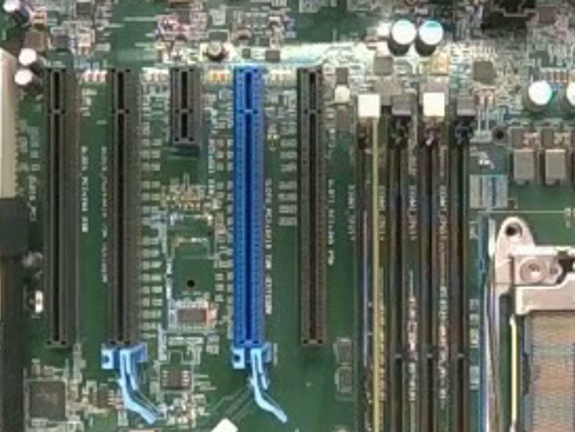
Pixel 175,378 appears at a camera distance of 27.5 cm.
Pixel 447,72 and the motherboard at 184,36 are 8.8 cm apart.
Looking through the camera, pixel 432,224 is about 27.3 cm away.
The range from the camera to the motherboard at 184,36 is 28.0 cm.
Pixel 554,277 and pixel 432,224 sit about 4.4 cm from each other.
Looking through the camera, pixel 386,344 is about 27.2 cm away.
